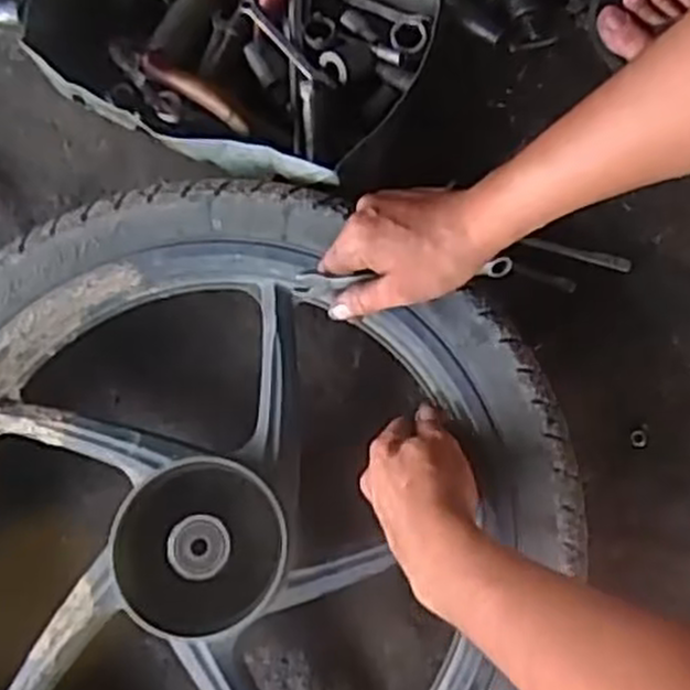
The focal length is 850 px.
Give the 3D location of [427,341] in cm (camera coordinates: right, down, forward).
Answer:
(6.4, -0.4, 65.1)

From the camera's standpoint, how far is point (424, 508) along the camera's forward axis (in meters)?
0.557

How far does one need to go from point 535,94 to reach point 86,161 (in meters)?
0.414

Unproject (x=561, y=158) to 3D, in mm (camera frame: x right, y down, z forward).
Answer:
(131, -114, 495)

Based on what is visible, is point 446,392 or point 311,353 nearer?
point 446,392

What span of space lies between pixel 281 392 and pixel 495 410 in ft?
0.562

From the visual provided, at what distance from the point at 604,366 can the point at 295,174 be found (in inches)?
11.87

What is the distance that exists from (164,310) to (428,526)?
0.336 metres

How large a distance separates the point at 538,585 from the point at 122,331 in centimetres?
43.6

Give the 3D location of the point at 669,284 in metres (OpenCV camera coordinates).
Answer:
(0.278, -0.051, 0.693)

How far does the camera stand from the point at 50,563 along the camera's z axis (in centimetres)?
74.0

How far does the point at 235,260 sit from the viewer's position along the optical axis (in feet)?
2.263

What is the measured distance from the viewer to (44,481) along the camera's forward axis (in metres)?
0.745

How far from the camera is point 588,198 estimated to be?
511 mm

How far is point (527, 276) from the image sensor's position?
70.7 cm

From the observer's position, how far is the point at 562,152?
49.3 cm

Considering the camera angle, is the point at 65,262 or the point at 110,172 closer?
the point at 65,262

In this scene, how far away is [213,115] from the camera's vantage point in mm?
716

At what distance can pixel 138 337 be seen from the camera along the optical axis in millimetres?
764

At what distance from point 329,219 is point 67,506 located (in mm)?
320
